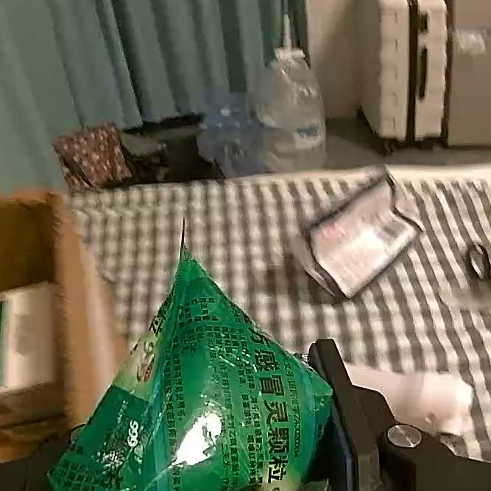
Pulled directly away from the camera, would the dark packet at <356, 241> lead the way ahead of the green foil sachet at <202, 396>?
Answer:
Yes
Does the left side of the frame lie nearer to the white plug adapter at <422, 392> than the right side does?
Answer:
No
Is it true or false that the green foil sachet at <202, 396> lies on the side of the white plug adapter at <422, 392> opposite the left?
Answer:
False
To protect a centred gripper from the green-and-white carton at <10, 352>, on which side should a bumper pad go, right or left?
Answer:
Left
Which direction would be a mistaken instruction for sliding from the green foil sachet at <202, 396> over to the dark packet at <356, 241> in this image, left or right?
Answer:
Left
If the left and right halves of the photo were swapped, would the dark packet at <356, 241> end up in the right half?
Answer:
No
